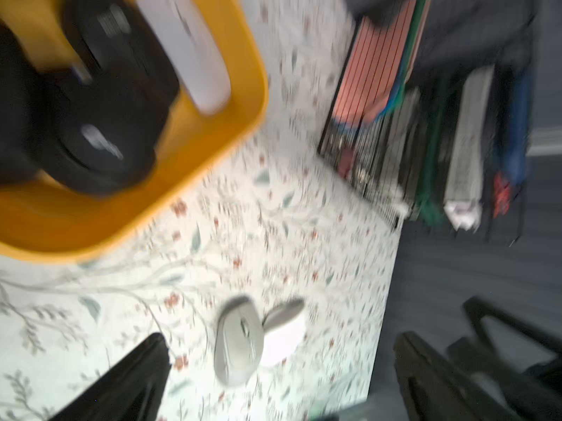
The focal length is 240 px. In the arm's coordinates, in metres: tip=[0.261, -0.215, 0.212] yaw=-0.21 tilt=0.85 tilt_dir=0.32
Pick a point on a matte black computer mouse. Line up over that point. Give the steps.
Matte black computer mouse: pixel (107, 31)
Spot straight below the gripper: (139, 252)
Gap right in the picture ≈ -0.023 m
Gap up in the picture ≈ 0.172 m
Picture right, in the arm's axes = (cos(yaw), sin(yaw)) = (cos(-0.21), sin(-0.21)) = (0.978, -0.208)
Picture up, in the arm's axes = (-sin(yaw), cos(yaw)) = (0.208, 0.978)
Move = gap right * picture right + gap up * picture up = -0.023 * (0.978, -0.208) + 0.172 * (0.208, 0.978) = (0.013, 0.173) m
Goal = tip + move = (0.261, -0.215) + (0.013, 0.173) = (0.274, -0.042) m
Length of the move = sqrt(0.013^2 + 0.173^2) = 0.173 m
Lined up already (within 0.02 m)? 0.173 >= 0.02, so no
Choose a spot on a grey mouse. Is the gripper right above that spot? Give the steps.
Grey mouse: pixel (238, 348)
Spot straight below the gripper: (139, 252)
Gap right in the picture ≈ 0.095 m
Gap up in the picture ≈ -0.125 m
Picture right, in the arm's axes = (cos(yaw), sin(yaw)) = (cos(-0.21), sin(-0.21)) = (0.978, -0.208)
Picture up, in the arm's axes = (-sin(yaw), cos(yaw)) = (0.208, 0.978)
Move = gap right * picture right + gap up * picture up = 0.095 * (0.978, -0.208) + (-0.125) * (0.208, 0.978) = (0.067, -0.142) m
Goal = tip + move = (0.261, -0.215) + (0.067, -0.142) = (0.328, -0.357) m
Length of the move = sqrt(0.067^2 + (-0.142)^2) = 0.157 m
Lined up (within 0.02 m)? 0.157 >= 0.02, so no
